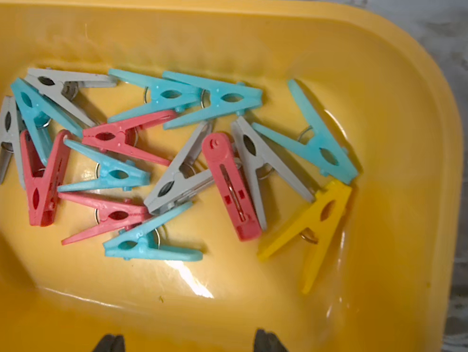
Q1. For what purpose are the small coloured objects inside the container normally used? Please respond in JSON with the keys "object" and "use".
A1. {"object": "clothespin", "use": "fastening laundry to a line to dry"}

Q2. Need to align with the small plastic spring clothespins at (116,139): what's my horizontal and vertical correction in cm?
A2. Move the gripper 4.4 cm to the left and 1.9 cm up.

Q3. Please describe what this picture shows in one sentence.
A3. The picture shows a yellow plastic container holding a number of teal, red, grey and yellow clothespins, with the tips of two dark gripper fingers visible at the lower edge.

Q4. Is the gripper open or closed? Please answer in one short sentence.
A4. The gripper is open.

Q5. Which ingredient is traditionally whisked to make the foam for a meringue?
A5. Egg whites

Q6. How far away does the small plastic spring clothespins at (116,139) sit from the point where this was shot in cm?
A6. Maybe 18.4 cm.

